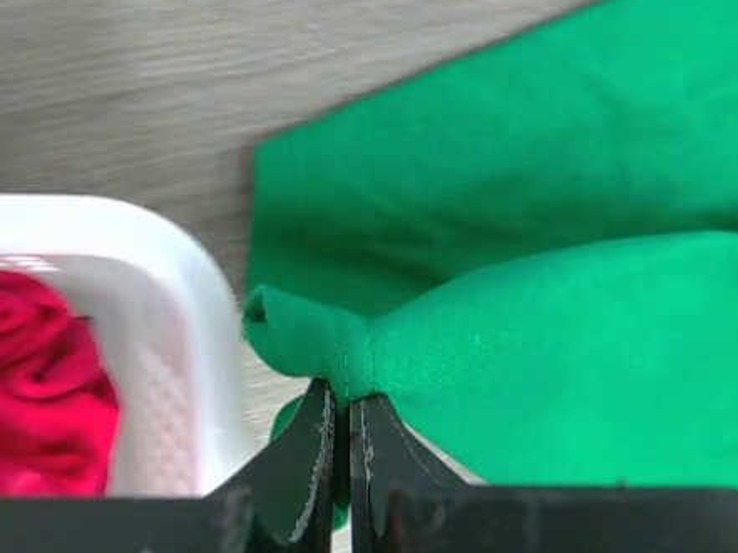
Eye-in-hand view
extra depth of the surface at column 32, row 463 over the surface at column 7, row 233 - 2 inches
the surface at column 693, row 82 ↔ the surface at column 581, row 196 distance - 3 inches
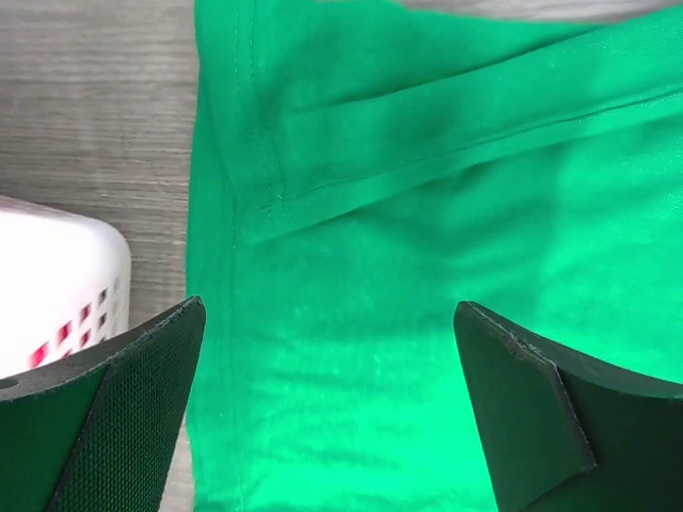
the surface at column 637, row 120 ↔ the surface at column 606, row 336 distance - 3 inches
